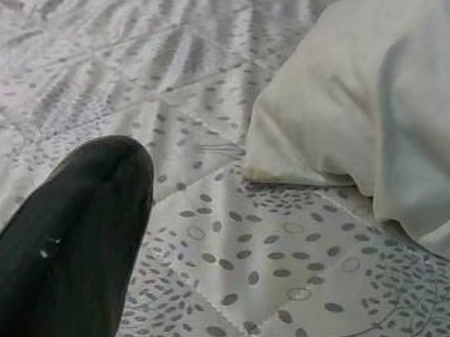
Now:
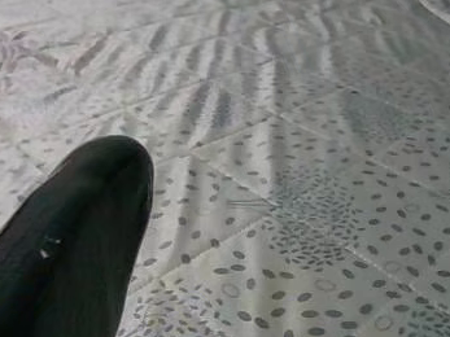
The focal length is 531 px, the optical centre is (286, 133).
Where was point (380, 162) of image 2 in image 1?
hidden
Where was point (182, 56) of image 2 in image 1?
[155, 2]
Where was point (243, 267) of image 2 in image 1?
[209, 210]
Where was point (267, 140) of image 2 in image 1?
[240, 86]
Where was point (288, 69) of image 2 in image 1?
[265, 16]
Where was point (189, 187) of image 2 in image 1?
[157, 131]
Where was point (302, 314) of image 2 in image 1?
[269, 256]
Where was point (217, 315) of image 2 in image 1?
[181, 257]
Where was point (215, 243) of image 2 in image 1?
[182, 186]
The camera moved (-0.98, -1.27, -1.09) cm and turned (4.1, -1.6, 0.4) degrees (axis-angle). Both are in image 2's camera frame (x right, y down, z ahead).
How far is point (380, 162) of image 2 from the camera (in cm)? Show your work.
In image 1: hidden, so can't triangulate
Depth ≈ 42.2 cm
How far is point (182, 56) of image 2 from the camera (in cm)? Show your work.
In image 1: (155, 2)
Lens distortion: small
Corrected for the turn = (155, 2) rotated by (-4.1, 1.6, -0.4) degrees = (172, 43)
Shift in y = 43 − 56 = -13 px
Pixels from centre = 43 − 133 = -90 px
Depth = (focal length × move down − pixels from centre × move ahead) ÷ shift = (531 × (-1.27) − (-90) × (-1.09)) ÷ (-13) = (-674.37 − 98.1) ÷ (-13) = -772.47 ÷ (-13) = 59.4 cm
